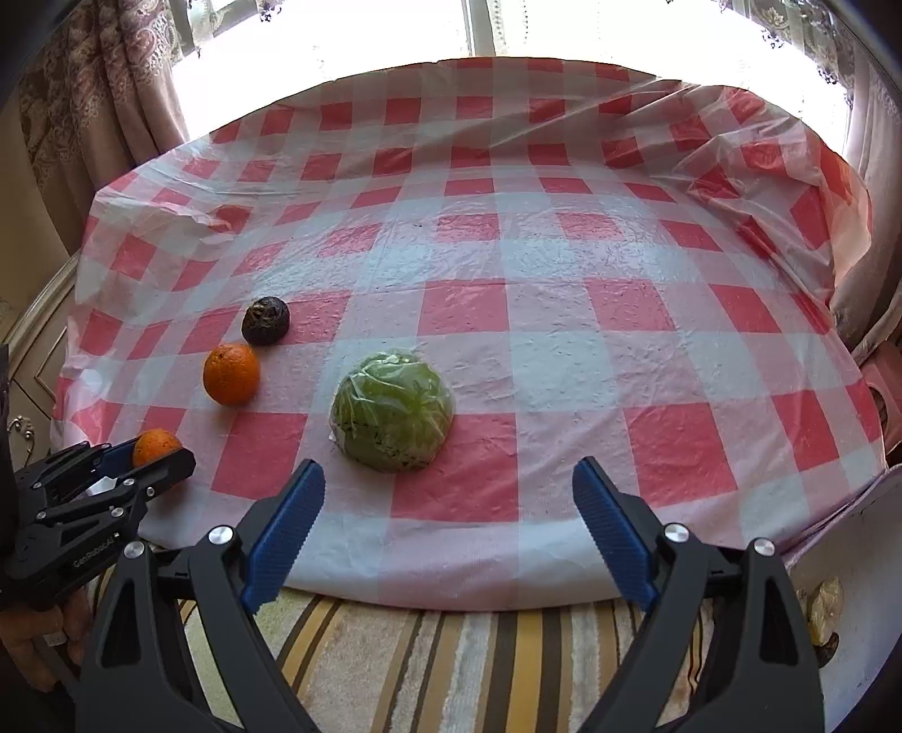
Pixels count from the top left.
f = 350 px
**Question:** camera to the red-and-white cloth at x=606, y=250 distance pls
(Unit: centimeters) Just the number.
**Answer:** 25

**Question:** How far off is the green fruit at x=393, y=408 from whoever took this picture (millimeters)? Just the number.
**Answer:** 147

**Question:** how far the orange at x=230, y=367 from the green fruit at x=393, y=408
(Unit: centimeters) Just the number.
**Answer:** 11

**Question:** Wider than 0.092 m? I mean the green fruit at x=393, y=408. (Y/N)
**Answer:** N.

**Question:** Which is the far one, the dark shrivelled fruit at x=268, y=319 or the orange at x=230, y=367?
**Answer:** dark shrivelled fruit

